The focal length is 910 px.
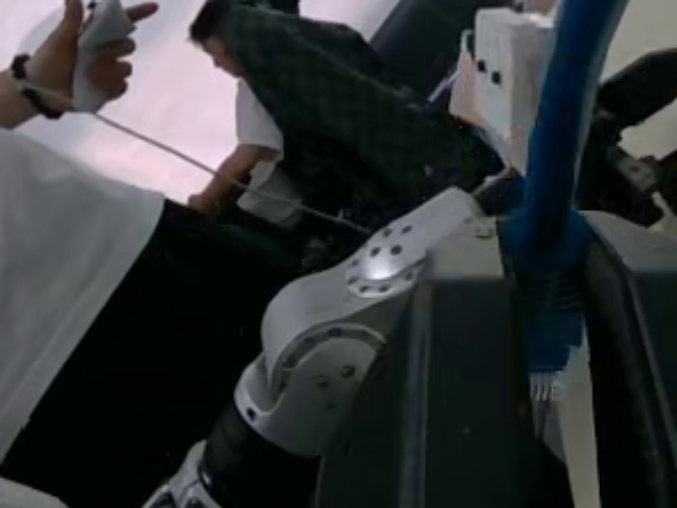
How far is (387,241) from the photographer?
1.274ft

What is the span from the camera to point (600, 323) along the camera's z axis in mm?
83

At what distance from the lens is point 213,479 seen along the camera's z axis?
401mm

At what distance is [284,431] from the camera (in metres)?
0.379

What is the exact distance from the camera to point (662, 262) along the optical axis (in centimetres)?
7.9

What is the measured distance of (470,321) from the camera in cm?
7.3

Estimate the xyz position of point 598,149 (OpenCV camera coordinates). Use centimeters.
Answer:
(10.8, -4.3, 36.4)

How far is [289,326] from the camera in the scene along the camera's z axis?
0.370 meters

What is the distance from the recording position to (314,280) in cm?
39.4

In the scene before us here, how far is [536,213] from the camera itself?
3.62 inches
